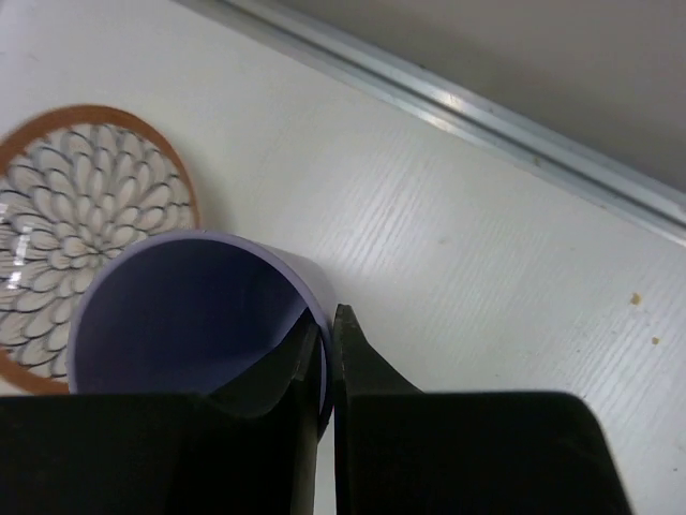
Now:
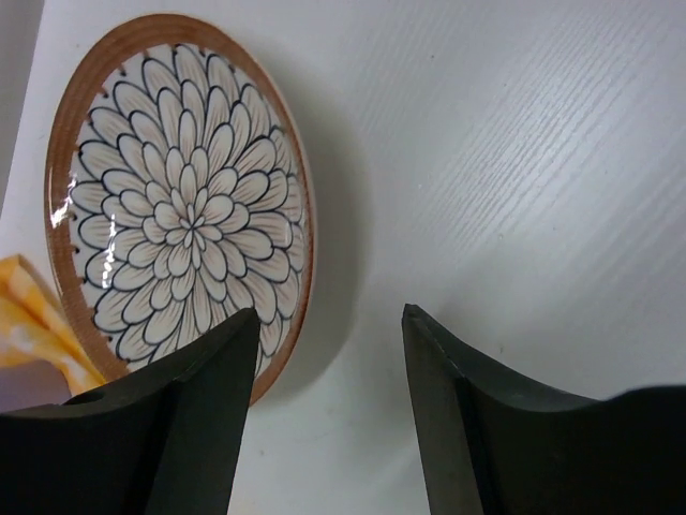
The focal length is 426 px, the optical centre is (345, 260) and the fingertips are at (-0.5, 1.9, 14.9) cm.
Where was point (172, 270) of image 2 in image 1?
[75, 289]
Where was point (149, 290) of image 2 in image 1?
[52, 309]
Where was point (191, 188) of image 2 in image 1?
[98, 223]
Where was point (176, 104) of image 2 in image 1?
[89, 164]
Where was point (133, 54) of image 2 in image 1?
[58, 128]
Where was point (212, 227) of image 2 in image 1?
[116, 250]
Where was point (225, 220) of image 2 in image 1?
[127, 243]
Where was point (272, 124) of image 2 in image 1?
[170, 175]
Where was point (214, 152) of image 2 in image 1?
[121, 197]
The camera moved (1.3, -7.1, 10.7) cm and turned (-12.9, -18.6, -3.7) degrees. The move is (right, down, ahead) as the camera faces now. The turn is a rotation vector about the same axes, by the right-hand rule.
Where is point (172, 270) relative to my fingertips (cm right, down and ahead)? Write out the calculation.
Match in image 1: (75, 289)
Lens distortion: small
Without the rotation = (75, 289) rotated by (12.9, 18.6, 3.7) degrees = (241, 183)
Parallax in y = 183 - 270 = -87 px
Pixels from centre = 183 - 260 = -77 px
Depth = (focal length * move down - pixels from centre * move ahead) / parallax = (426 * (-7.1) - (-77) * 10.7) / (-87) = (-3024.6 - (-823.9)) / (-87) = -2200.7 / (-87) = 25.3 cm
Right of the camera = (x - centre x) * depth / focal length = (172 - 345) * 25.3 / 426 = -10.3 cm
Down from the camera = (y - centre y) * depth / focal length = (270 - 260) * 25.3 / 426 = 0.6 cm
From the fingertips = (right, down, depth) - fingertips = (-10.3, 0.6, 25.3) - (-0.5, 1.9, 14.9) = (-9.8, -1.3, 10.4) cm
Between the fingers? no
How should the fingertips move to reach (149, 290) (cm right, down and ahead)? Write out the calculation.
Match in image 1: (52, 309)
Lens distortion: small
Without the rotation = (52, 309) rotated by (12.9, 18.6, 3.7) degrees = (224, 200)
Parallax in y = 200 - 290 = -90 px
Pixels from centre = 200 - 260 = -60 px
Depth = (focal length * move down - pixels from centre * move ahead) / parallax = (426 * (-7.1) - (-60) * 10.7) / (-90) = (-3024.6 - (-642)) / (-90) = -2382.6 / (-90) = 26.5 cm
Right of the camera = (x - centre x) * depth / focal length = (149 - 345) * 26.5 / 426 = -12.2 cm
Down from the camera = (y - centre y) * depth / focal length = (290 - 260) * 26.5 / 426 = 1.9 cm
From the fingertips = (right, down, depth) - fingertips = (-12.2, 1.9, 26.5) - (-0.5, 1.9, 14.9) = (-11.7, 0.0, 11.6) cm
Between the fingers? no
